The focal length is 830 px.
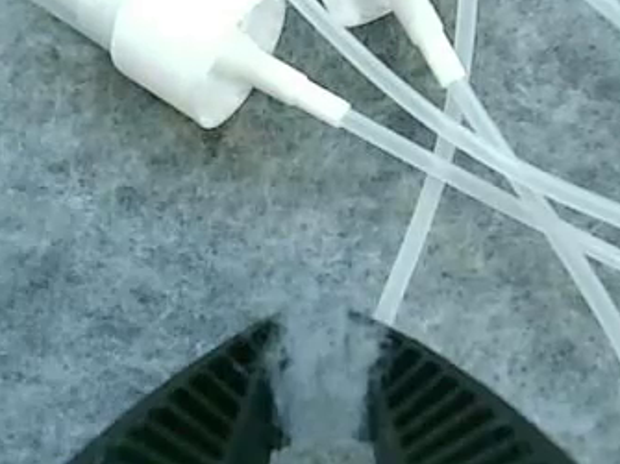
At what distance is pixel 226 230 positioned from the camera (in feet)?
0.451

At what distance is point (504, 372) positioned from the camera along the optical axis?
0.133 meters

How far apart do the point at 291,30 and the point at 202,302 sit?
4.7cm

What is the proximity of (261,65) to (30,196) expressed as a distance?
0.047 metres

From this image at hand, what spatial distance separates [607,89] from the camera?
0.132 metres

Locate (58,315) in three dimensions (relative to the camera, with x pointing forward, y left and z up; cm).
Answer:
(13.9, 4.1, -1.4)

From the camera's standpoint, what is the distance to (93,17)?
125 millimetres

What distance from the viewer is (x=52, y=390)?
13.9 cm

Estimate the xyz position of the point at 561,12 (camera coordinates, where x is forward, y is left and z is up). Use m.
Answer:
(0.133, -0.041, 0.036)

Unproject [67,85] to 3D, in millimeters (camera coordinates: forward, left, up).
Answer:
(140, 40, 24)

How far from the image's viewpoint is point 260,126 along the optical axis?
13.7cm

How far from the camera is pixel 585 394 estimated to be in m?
0.131

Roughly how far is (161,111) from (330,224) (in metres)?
0.034

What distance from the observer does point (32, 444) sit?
13.9 cm

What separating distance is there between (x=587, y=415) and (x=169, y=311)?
69 millimetres

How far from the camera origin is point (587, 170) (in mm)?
132

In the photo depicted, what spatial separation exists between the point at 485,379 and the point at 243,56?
63mm
